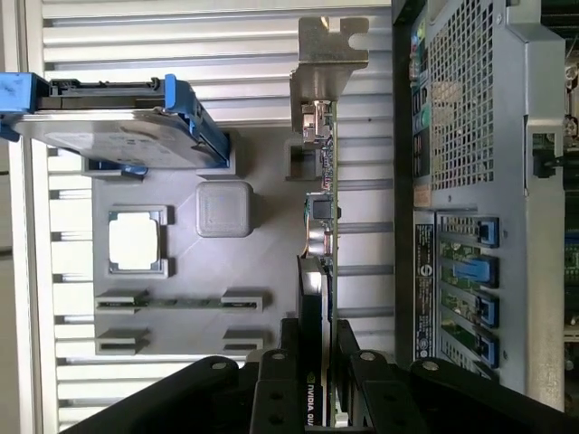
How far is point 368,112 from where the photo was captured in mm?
326

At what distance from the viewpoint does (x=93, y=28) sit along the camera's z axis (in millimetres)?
328

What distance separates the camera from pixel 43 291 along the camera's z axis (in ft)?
1.093

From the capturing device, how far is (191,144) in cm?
22.7

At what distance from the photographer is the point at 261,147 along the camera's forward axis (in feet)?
1.054

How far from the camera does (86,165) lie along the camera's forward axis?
0.938 feet

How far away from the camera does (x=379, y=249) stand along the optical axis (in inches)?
12.93

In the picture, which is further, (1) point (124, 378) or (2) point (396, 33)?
(1) point (124, 378)

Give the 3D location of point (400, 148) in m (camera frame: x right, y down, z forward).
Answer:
(0.094, -0.062, 0.306)

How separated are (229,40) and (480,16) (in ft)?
0.709

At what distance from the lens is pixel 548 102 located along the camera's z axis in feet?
0.508

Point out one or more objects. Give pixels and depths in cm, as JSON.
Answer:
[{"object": "gpu", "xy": [322, 225], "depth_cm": 16.3}]

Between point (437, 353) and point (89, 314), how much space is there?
1.044 feet

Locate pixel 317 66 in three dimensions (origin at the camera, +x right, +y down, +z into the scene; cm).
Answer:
(1.0, -5.7, 13.2)

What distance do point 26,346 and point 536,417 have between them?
404 millimetres

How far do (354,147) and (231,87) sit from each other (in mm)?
126

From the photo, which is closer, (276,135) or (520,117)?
(520,117)

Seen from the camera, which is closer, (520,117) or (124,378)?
(520,117)
